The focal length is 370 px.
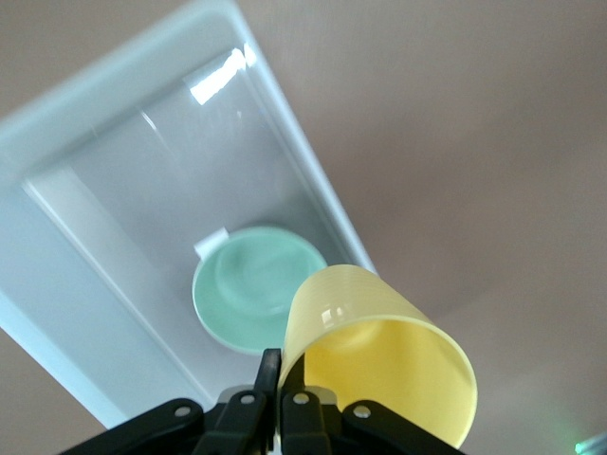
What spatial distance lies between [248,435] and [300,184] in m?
0.260

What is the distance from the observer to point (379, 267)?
37.2 cm

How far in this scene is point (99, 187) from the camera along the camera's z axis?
0.322m

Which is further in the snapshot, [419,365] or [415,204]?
[415,204]

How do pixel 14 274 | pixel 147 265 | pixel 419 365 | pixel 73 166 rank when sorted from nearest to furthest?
1. pixel 419 365
2. pixel 14 274
3. pixel 73 166
4. pixel 147 265

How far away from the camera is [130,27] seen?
0.285 meters

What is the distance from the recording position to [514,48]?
31.4 cm

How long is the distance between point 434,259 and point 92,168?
0.333 metres

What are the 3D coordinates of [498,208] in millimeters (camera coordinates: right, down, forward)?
(190, -23, 362)

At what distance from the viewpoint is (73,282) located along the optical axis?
32.6cm

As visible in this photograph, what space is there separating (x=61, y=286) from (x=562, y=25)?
0.483m

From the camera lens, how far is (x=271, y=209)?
34.1 cm

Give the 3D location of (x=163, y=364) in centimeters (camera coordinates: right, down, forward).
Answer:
(-14.9, 13.8, 38.0)

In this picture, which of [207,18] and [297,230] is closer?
[207,18]

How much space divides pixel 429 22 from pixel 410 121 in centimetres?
8.0

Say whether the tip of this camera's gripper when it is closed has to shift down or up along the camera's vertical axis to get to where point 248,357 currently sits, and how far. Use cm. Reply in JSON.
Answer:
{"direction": "down", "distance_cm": 7.4}

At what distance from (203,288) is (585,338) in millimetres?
437

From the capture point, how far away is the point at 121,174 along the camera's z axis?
12.60 inches

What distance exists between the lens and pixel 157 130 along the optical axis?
31.0cm

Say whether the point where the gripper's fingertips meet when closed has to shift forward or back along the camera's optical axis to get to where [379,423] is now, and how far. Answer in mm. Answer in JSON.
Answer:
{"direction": "back", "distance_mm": 61}

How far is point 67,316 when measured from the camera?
304 mm

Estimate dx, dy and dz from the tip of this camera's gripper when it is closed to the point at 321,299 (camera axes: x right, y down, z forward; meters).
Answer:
(0.017, -0.031, 0.005)

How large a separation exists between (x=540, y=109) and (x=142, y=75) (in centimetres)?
33.4

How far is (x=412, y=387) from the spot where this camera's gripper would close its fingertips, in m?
0.066

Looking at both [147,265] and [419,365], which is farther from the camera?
[147,265]

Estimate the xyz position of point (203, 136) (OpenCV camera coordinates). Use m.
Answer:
(-0.088, -0.081, 0.315)

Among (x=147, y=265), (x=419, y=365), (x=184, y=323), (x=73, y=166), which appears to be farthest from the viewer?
(x=184, y=323)
